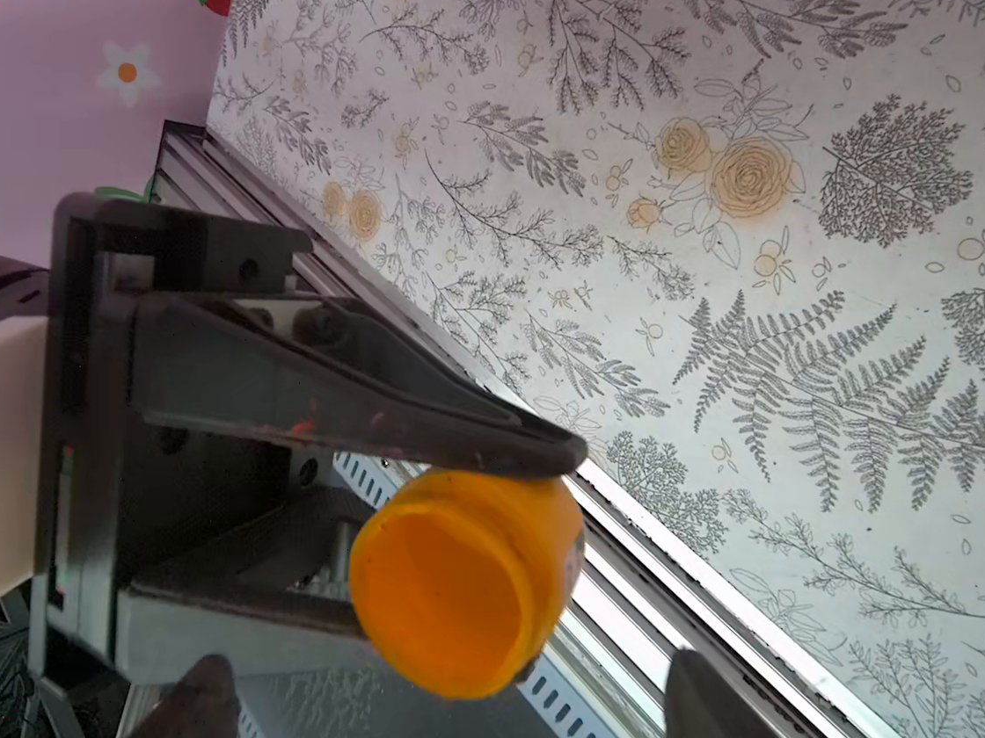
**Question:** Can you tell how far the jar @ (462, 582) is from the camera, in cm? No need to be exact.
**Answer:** 9 cm

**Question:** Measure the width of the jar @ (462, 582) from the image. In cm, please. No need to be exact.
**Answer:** 4 cm

